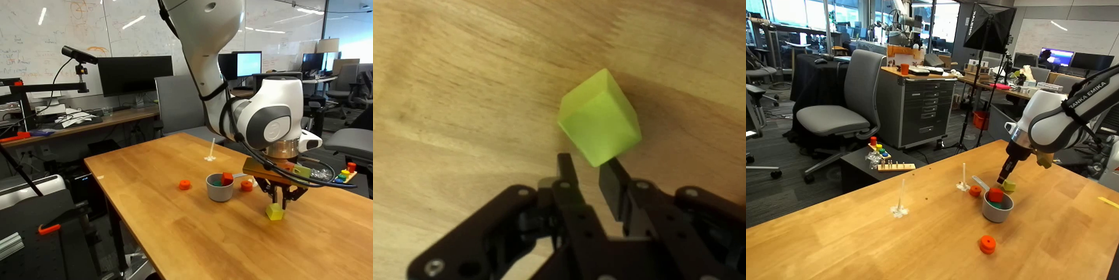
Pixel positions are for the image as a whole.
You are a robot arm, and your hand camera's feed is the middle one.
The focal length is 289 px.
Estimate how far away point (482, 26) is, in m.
0.14
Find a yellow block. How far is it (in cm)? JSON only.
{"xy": [600, 126], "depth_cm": 13.1}
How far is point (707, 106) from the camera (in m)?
0.16
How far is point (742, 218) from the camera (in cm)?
10.4
